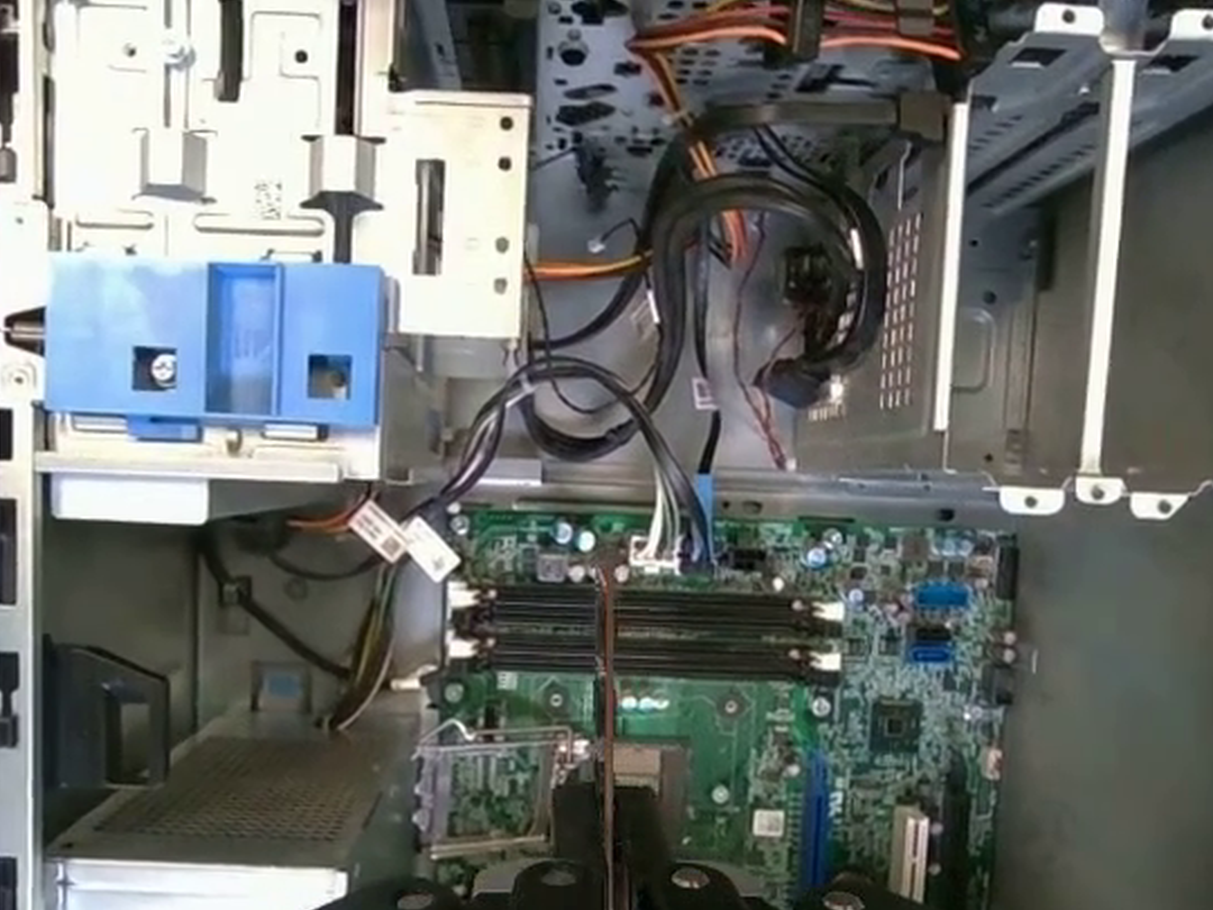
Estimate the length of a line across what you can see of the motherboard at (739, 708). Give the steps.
Actual size ≈ 24.5 cm
Edges: (435, 692), (1003, 722)
Size in pixels = √((1003 - 435)² + (722 - 692)²) = 569 px
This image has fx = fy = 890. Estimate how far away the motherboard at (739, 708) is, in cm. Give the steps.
Depth = focal length · actual size / size in pixels = 890 · 24.5 / 569 = 38.3 cm
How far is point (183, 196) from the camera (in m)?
0.221
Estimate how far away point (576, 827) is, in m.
0.141
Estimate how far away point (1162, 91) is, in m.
0.250
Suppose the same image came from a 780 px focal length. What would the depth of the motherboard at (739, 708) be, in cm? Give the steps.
Depth = focal length · actual size / size in pixels = 780 · 24.5 / 569 = 33.6 cm
